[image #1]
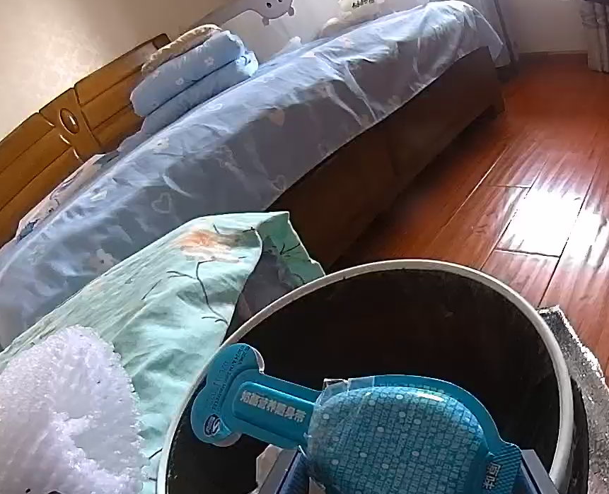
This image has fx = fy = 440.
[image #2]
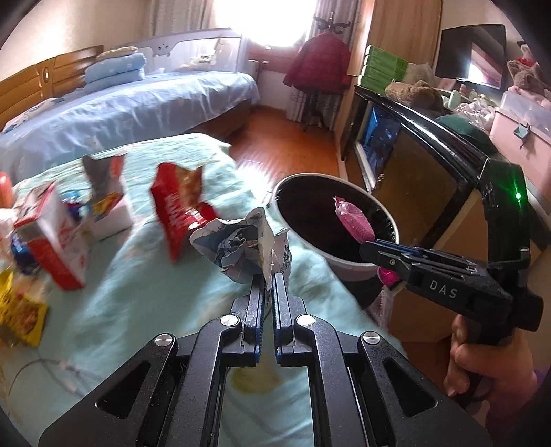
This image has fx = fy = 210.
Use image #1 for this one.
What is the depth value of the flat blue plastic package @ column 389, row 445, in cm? around 10.0 centimetres
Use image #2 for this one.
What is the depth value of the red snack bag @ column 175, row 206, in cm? around 15.5 centimetres
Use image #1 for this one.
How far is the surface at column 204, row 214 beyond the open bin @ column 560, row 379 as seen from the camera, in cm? around 65.4 centimetres
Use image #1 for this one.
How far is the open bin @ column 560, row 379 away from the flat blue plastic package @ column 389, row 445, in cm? around 8.0 centimetres
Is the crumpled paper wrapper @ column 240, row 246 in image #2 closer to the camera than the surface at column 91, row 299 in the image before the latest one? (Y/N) Y
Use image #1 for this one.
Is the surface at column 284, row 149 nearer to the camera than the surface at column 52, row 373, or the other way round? the surface at column 52, row 373
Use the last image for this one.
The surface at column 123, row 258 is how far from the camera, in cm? around 15.7 centimetres
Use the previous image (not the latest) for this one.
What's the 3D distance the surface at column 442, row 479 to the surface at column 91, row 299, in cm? around 40.1 centimetres
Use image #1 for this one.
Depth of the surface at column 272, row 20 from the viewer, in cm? around 216.4 centimetres
